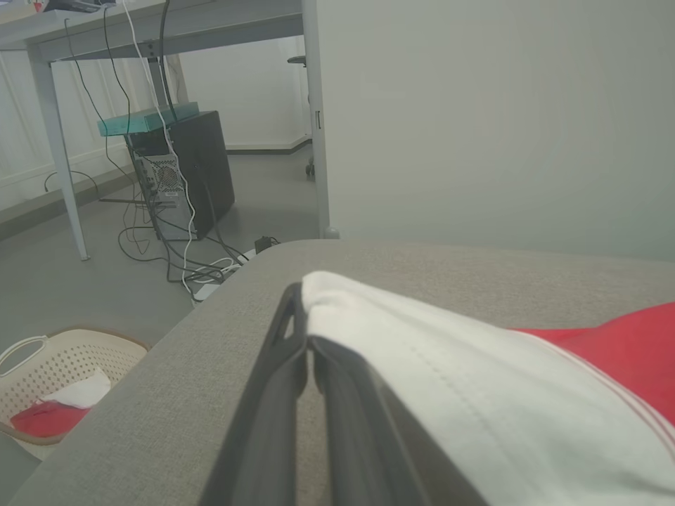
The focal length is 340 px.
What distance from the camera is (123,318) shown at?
1.01 m

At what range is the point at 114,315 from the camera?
1.03 meters

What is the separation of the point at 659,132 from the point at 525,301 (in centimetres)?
48.6

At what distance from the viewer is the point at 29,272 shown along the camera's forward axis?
132.9 centimetres

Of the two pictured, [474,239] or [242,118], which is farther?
[242,118]

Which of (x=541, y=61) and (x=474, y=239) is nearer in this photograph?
(x=541, y=61)

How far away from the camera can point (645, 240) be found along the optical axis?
0.65m

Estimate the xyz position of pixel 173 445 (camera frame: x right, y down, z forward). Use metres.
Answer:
(-0.113, 0.132, 0.223)

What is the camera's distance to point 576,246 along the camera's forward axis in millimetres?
690

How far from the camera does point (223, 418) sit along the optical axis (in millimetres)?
238

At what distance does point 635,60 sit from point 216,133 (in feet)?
5.00

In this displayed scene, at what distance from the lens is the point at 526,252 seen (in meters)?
0.42

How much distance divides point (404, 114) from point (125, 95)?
266.8cm

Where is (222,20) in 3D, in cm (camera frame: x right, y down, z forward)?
(-25.4, -51.4, 75.4)

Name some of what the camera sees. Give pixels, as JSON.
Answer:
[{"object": "white sleeve", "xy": [427, 366]}]

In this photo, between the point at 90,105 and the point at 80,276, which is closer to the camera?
the point at 80,276

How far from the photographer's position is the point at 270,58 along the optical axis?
2.72 metres

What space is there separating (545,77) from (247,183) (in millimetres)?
1910
